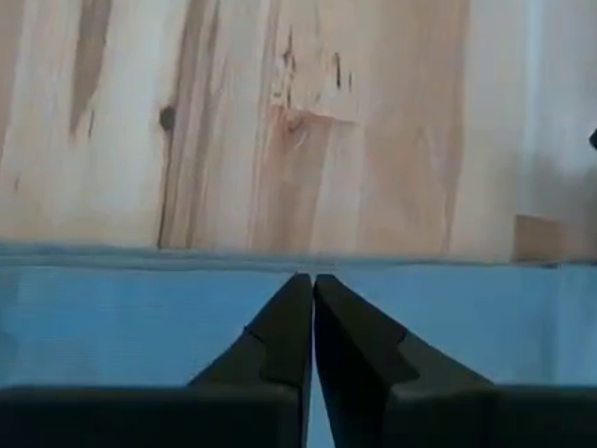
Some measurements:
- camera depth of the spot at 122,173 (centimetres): 14.3
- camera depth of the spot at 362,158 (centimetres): 17.7
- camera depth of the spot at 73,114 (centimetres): 13.8
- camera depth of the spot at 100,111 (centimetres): 14.1
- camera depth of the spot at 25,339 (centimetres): 13.0
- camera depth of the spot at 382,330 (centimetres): 7.5
